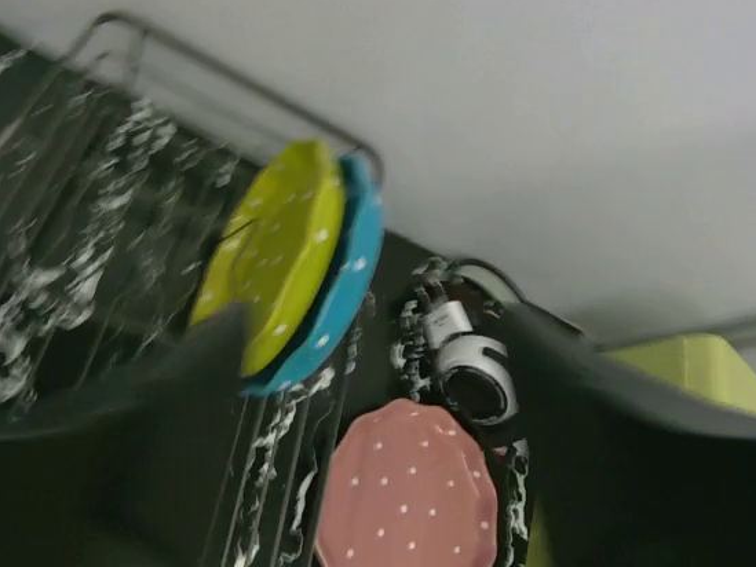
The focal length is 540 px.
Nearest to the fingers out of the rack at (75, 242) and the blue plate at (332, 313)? the blue plate
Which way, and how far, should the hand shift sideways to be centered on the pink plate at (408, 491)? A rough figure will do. right 0.03 m
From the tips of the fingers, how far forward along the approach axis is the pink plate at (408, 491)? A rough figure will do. about 0.06 m
